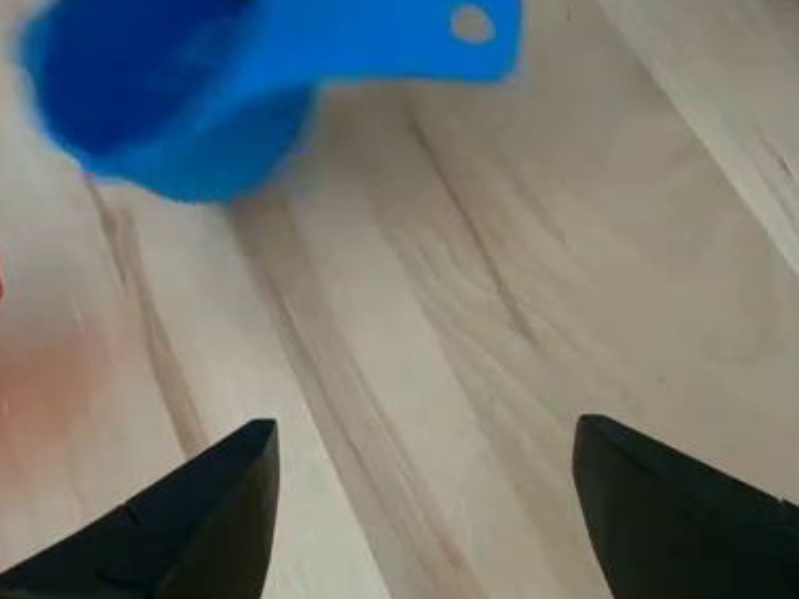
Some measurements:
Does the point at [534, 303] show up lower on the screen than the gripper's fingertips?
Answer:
no
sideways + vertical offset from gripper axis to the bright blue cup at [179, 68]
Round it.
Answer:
left by 7 cm, up by 6 cm
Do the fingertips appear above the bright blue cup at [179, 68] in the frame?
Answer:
no
